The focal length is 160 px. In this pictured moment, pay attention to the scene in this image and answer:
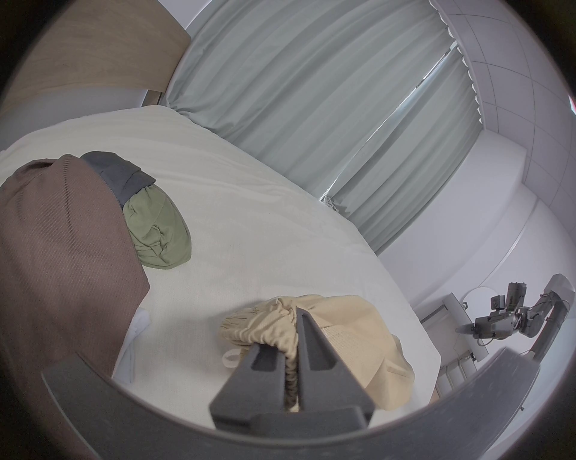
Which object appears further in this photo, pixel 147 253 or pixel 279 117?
pixel 279 117

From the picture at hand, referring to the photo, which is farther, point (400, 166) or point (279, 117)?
point (400, 166)

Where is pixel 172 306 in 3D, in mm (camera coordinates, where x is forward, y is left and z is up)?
(151, 140, -93)

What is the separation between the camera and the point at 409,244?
171.7cm

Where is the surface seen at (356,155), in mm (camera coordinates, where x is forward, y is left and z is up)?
(1155, -568, 624)

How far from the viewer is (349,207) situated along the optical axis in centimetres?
146.1

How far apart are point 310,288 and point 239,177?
1.525ft

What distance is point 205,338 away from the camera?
148 millimetres

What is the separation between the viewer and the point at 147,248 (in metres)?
0.160

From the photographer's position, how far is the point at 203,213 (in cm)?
30.3

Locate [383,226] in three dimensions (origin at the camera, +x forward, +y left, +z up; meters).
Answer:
(1.706, -1.163, 0.044)

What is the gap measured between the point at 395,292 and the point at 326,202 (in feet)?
3.066

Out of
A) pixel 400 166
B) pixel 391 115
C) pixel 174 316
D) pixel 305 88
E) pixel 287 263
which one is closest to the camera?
pixel 174 316

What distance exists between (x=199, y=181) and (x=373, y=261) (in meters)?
1.097

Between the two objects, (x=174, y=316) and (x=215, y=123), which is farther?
(x=215, y=123)

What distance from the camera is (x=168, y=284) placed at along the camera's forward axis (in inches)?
6.56

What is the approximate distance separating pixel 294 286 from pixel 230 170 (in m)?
0.484

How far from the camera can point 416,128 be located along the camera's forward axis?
98.7 cm

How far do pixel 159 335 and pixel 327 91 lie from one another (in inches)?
52.20

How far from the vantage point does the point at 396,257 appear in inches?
71.67

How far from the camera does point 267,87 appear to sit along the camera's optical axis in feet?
2.463

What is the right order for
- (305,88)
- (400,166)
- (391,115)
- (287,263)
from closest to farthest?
1. (287,263)
2. (305,88)
3. (391,115)
4. (400,166)

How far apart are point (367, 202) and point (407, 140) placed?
2.404 feet
